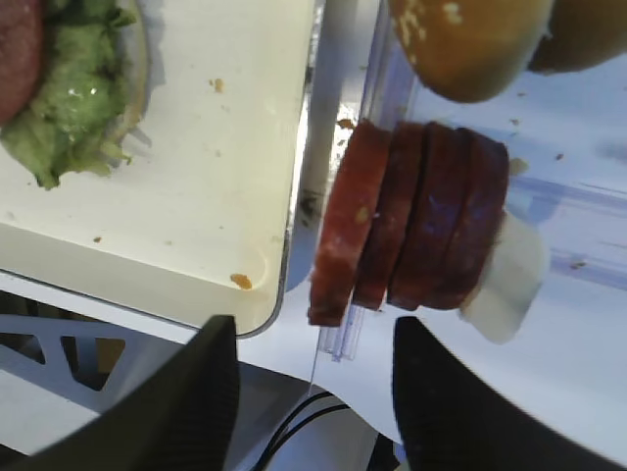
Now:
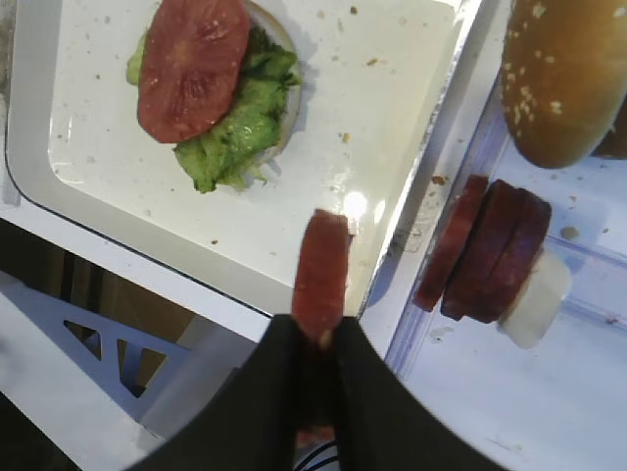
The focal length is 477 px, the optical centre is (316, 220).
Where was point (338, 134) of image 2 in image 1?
[208, 82]
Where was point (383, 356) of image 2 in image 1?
[322, 338]
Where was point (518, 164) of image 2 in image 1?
hidden
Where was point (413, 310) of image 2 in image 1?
hidden
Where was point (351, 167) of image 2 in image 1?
[234, 123]
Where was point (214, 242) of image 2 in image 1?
[96, 240]
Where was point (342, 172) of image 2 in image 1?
[225, 131]
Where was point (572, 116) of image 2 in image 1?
[479, 24]
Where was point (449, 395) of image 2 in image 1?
hidden
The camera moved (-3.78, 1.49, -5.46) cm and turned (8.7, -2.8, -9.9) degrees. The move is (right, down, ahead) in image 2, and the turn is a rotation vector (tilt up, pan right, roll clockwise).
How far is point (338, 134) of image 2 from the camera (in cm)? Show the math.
Match in image 1: (208, 82)
Lens distortion: small
Corrected for the turn = (208, 82) rotated by (-8.7, 2.8, 9.9) degrees = (253, 145)
Disparity in x = 253 - 338 = -85 px
Pixels from centre = 253 - 316 = -63 px
Depth = (focal length * move right - pixels from centre * move ahead) / disparity = (477 * (-3.78) - (-63) * (-5.46)) / (-85) = (-1803.06 - 343.98) / (-85) = -2147.04 / (-85) = 25.3 cm
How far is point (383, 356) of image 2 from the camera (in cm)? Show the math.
Match in image 1: (322, 338)
Lens distortion: small
Corrected for the turn = (322, 338) rotated by (-8.7, 2.8, 9.9) degrees = (318, 420)
Disparity in x = 318 - 383 = -65 px
Pixels from centre = 318 - 316 = 2 px
Depth = (focal length * move right - pixels from centre * move ahead) / disparity = (477 * (-3.78) - 2 * (-5.46)) / (-65) = (-1803.06 - (-10.92)) / (-65) = -1792.14 / (-65) = 27.6 cm
